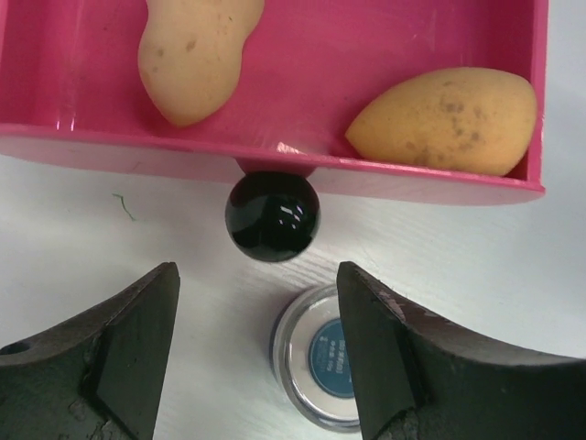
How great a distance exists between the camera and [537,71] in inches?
5.36

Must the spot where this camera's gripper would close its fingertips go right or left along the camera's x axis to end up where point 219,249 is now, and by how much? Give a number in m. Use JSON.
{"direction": "left", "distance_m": 0.024}

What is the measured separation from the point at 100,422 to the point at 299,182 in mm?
80

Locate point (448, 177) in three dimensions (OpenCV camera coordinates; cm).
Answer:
(4.4, -1.2, 11.6)

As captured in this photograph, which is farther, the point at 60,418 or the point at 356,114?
the point at 356,114

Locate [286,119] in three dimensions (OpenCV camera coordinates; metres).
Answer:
(-0.003, -0.037, 0.148)

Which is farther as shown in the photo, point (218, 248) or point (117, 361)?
point (218, 248)

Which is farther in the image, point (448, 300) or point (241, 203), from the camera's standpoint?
point (448, 300)

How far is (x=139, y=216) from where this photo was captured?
0.19 meters

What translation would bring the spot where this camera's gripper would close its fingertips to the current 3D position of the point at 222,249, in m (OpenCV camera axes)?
(-0.022, -0.004, 0.048)

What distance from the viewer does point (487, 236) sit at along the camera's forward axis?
0.762ft

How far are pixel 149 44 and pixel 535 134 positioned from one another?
4.96 inches

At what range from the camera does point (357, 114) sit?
0.15 meters

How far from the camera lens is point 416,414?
0.08 meters

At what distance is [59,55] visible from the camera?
12.3cm

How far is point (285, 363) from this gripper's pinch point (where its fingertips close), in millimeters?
50

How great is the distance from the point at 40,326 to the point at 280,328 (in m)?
0.11

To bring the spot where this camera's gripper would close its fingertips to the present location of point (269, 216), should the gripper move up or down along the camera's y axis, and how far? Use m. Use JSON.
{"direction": "up", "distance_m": 0.020}

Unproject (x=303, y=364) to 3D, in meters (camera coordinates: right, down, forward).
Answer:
(0.004, 0.063, 0.172)

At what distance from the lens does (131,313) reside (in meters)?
0.09

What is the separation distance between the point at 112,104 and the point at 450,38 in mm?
132

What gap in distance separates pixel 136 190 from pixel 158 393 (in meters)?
0.11

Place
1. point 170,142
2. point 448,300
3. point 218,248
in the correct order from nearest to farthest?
point 170,142 < point 218,248 < point 448,300

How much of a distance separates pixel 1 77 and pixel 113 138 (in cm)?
3.9

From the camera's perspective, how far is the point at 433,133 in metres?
0.12

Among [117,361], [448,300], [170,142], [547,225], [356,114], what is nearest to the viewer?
[117,361]

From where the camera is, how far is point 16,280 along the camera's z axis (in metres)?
0.17
